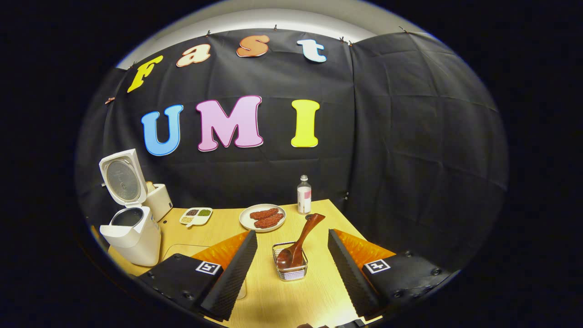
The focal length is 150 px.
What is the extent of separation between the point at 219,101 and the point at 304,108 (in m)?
0.470

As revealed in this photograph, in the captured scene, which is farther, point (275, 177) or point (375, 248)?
point (275, 177)

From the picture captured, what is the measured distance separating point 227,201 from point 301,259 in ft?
2.045

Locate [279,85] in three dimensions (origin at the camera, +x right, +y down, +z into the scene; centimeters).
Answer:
(-6.3, -51.5, 68.8)

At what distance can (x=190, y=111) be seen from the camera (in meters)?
0.578

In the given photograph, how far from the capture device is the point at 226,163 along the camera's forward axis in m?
0.709

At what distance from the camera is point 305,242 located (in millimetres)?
437

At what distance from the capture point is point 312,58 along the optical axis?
689 mm

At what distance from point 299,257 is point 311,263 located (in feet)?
0.388

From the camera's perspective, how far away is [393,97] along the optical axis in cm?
58.5

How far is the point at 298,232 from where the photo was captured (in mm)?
500

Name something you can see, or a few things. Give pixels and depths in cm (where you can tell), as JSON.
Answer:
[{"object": "desk", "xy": [218, 228], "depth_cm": 50.5}, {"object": "wire chopstick holder", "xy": [291, 269]}]

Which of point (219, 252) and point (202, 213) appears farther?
point (202, 213)

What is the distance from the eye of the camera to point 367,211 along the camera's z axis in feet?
2.671

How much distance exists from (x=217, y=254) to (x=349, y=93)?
3.587 feet

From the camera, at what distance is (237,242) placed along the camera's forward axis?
11.3 centimetres

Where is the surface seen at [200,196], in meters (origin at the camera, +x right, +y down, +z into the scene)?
(-0.518, 0.182, 0.704)

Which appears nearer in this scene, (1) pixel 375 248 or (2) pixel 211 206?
(1) pixel 375 248
